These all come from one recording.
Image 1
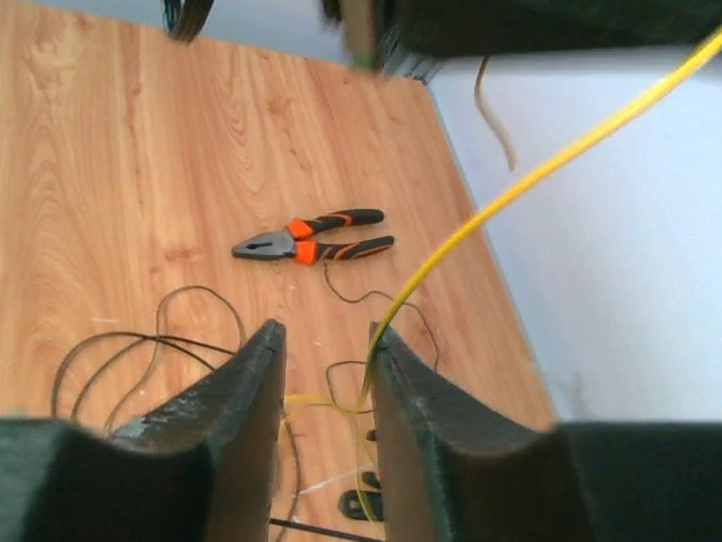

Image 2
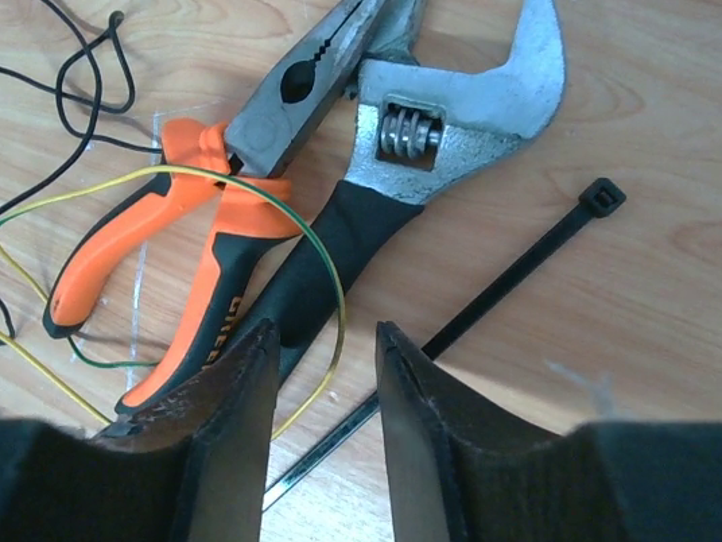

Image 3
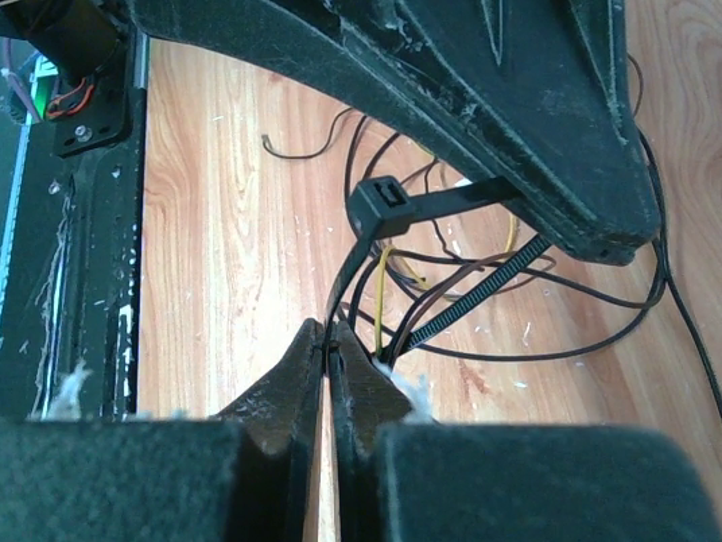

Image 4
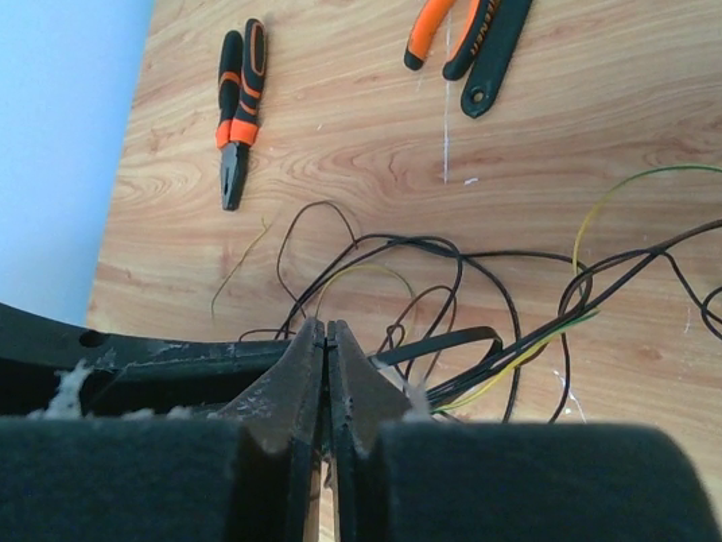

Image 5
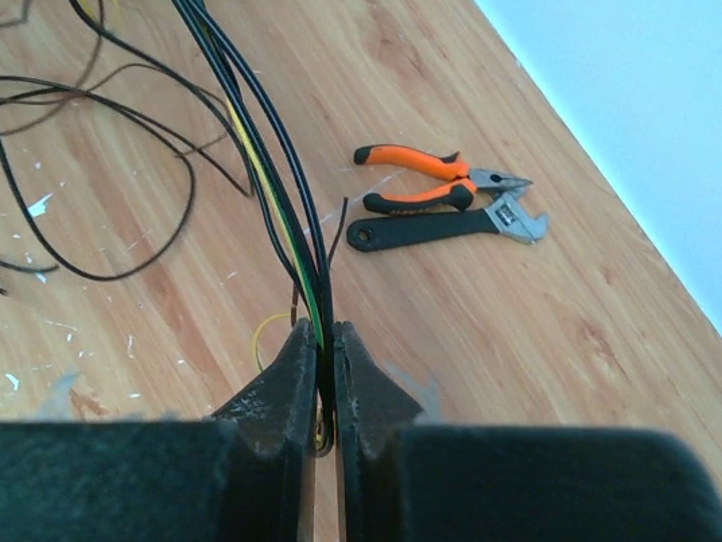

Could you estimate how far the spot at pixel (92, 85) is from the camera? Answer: 33.0 centimeters
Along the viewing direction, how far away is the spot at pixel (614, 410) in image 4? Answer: 26.0 centimeters
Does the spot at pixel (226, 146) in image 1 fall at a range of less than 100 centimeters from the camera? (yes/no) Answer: Yes
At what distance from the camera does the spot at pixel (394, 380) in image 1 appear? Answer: 11.3 centimeters
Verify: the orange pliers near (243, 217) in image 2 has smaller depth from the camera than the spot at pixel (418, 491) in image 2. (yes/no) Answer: No
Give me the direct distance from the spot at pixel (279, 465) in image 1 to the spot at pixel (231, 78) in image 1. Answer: 46.6 centimeters
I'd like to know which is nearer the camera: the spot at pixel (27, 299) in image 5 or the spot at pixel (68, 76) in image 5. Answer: The spot at pixel (27, 299) in image 5
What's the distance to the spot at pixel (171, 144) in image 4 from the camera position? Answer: 62.9 centimeters
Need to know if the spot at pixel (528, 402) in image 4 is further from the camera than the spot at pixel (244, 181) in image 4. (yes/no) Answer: No
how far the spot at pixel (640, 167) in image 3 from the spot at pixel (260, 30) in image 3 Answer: 8.1 centimeters
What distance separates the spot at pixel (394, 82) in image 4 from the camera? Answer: 39.9 centimeters
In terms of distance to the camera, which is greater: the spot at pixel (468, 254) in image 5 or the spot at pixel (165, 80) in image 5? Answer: The spot at pixel (468, 254) in image 5
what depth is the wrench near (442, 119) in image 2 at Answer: 12.9 centimeters
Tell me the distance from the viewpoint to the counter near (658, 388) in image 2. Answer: 13.6 centimeters
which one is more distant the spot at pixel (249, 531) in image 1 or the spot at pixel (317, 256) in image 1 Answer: The spot at pixel (317, 256) in image 1
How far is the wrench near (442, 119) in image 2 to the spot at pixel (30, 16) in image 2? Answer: 14.7 centimeters
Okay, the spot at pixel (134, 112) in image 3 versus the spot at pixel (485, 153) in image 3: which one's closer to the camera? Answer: The spot at pixel (485, 153) in image 3
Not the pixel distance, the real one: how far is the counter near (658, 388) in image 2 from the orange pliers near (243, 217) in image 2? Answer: 11.4 centimeters
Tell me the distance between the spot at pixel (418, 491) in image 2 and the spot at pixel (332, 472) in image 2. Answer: 9.1 centimeters
